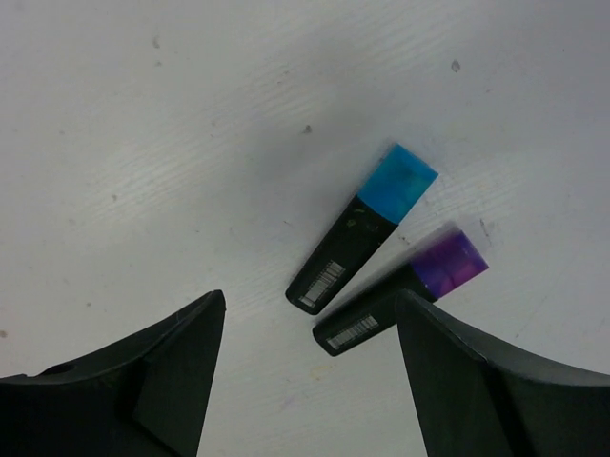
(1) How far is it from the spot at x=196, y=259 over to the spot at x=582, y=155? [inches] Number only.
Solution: 8.4
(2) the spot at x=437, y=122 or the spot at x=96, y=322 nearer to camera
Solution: spot at x=437, y=122
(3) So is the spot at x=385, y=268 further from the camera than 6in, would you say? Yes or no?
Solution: Yes.
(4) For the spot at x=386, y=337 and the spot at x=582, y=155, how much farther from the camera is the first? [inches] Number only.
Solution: 1.7
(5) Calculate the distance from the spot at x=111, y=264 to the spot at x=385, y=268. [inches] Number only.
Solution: 6.4
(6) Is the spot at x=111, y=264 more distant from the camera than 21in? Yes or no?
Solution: No.
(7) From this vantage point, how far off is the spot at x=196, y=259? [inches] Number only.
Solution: 8.6
